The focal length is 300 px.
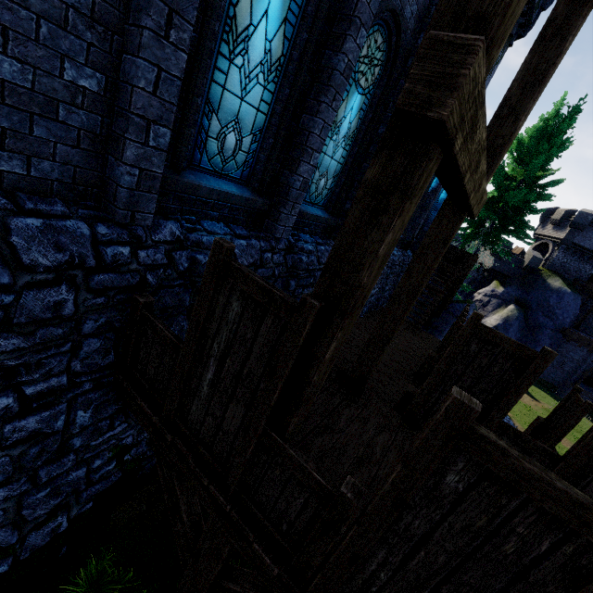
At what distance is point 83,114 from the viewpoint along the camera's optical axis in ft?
9.78

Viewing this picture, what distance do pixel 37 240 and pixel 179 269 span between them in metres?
1.58

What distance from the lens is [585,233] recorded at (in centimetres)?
3238

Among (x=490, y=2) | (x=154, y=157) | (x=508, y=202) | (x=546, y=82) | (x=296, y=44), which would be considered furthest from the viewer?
(x=508, y=202)

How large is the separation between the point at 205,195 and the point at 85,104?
5.48 feet

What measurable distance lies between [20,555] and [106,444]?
4.42 ft

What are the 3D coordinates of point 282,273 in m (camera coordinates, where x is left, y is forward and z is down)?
(0.31, 6.45, -0.49)

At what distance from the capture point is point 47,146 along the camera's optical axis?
114 inches

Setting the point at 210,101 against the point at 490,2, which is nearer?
the point at 490,2

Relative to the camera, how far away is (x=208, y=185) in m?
4.34

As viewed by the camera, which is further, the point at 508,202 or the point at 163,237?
the point at 508,202

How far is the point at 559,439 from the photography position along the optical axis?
6.78 meters

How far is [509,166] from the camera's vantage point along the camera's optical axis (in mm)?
24453

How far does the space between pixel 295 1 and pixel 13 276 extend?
195 inches

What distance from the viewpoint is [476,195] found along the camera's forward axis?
3416mm

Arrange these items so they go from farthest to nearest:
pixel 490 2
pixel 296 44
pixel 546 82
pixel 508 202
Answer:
pixel 508 202, pixel 296 44, pixel 546 82, pixel 490 2

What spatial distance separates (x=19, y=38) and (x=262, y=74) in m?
2.87

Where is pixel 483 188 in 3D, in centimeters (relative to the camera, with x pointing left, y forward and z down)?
(-225, 357, -130)

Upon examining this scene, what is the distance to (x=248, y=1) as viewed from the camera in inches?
146

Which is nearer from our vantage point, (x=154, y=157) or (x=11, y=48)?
(x=11, y=48)

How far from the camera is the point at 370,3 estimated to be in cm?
461

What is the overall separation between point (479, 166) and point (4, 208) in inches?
167

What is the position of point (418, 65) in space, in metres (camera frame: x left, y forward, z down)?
(-0.57, 1.38, -1.07)
